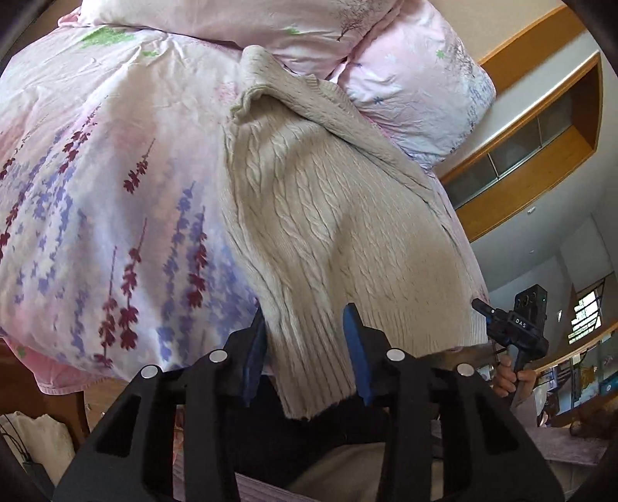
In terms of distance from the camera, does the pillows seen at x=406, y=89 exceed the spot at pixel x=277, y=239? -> yes
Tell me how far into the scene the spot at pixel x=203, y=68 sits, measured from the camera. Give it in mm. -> The spot at pixel x=203, y=68 lies at roughly 206mm from the camera.
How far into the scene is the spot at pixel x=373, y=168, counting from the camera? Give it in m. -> In camera coordinates, the spot at pixel x=373, y=168 has a depth of 0.332m.
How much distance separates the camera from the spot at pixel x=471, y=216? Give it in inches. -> The estimated depth of the spot at pixel x=471, y=216 from the camera is 64.1in.
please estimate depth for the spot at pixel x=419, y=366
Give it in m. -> The spot at pixel x=419, y=366 sits 0.069m from the camera.
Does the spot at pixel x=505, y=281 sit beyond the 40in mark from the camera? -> yes
